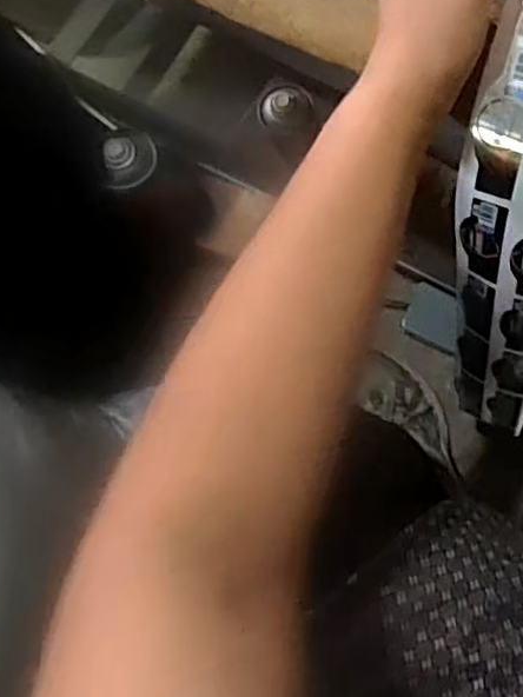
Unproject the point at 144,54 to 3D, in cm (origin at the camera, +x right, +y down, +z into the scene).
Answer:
(-17.0, -42.7, 106.7)

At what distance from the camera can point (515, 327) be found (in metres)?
0.51

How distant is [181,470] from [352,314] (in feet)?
0.31

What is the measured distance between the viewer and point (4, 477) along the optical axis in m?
0.62

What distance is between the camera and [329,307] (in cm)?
31.3

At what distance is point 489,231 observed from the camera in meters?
0.42

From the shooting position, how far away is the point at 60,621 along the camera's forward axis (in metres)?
0.29

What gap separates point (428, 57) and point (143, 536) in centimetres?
22.0

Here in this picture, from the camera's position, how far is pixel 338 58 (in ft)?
1.28

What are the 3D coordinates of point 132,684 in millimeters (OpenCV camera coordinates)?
(-36, 99, 272)

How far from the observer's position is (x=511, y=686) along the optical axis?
421 mm

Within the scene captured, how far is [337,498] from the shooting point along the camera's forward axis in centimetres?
69.2

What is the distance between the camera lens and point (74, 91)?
0.90 metres

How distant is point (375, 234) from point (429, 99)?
0.224 feet

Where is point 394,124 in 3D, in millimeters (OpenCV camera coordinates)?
(58, -99, 316)
